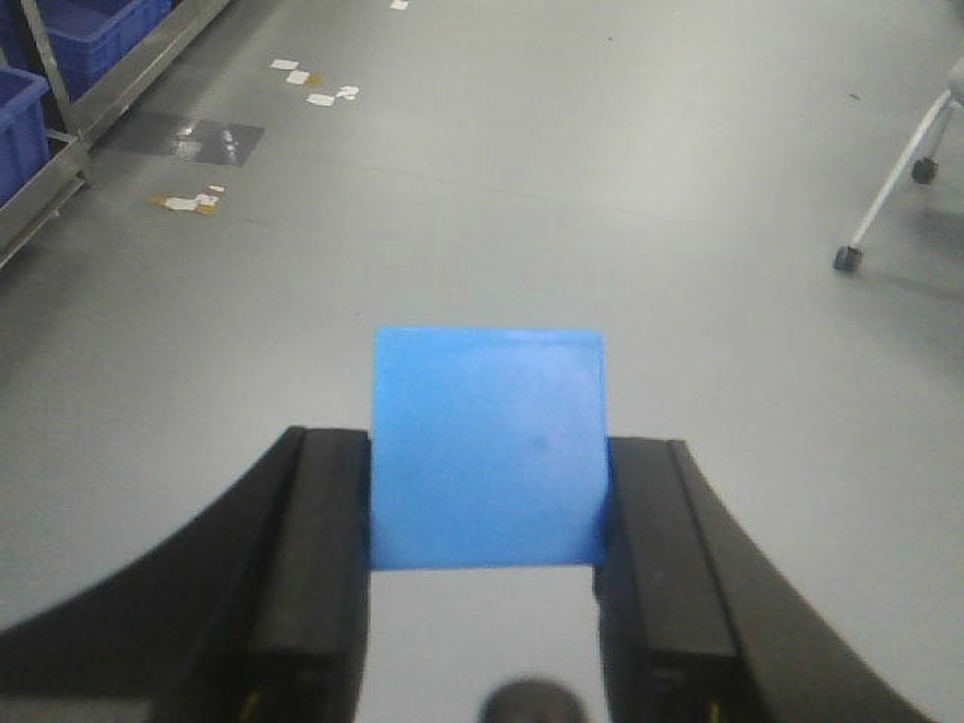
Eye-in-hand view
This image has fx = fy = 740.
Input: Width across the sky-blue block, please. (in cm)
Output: ~3.8 cm
